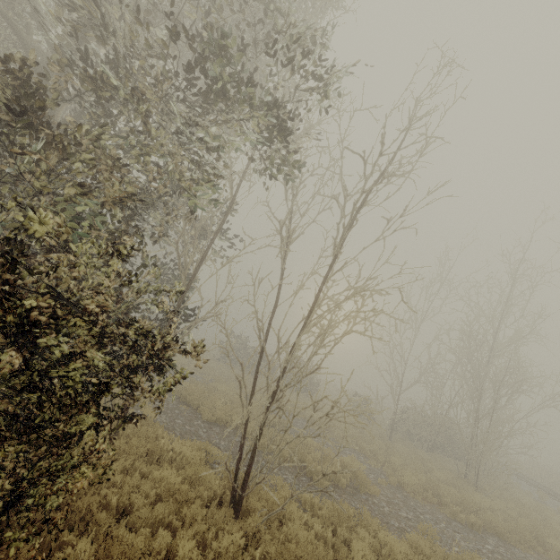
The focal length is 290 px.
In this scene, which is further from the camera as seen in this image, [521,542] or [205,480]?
[521,542]

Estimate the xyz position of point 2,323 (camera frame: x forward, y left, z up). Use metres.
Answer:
(2.53, 2.47, -0.38)

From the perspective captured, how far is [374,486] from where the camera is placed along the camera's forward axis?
436 inches

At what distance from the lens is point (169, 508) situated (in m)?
5.51

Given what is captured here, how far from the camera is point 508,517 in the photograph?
12790 millimetres

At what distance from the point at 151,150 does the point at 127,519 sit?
6.39 metres

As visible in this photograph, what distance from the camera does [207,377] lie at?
66.0 feet

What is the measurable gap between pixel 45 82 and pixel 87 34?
400 cm

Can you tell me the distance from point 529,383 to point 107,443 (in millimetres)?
26815

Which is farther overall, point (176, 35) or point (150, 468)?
point (150, 468)

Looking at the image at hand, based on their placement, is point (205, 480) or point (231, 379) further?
point (231, 379)

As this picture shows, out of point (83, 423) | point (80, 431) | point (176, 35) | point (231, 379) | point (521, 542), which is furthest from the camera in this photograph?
point (231, 379)

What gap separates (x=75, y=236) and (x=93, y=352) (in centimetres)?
186

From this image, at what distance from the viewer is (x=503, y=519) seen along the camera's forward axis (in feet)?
42.4

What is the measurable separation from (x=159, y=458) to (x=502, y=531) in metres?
13.4

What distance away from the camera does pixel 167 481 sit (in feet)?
20.8

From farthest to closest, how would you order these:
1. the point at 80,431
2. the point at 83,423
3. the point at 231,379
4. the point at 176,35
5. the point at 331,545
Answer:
the point at 231,379 > the point at 331,545 > the point at 176,35 > the point at 80,431 > the point at 83,423

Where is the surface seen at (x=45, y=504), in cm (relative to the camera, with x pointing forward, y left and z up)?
(360, 296, -283)

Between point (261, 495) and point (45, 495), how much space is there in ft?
17.5

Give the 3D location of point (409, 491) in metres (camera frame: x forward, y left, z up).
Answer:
(12.66, -5.64, -9.24)

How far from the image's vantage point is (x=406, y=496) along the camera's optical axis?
39.1 feet

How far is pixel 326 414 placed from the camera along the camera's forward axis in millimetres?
6590
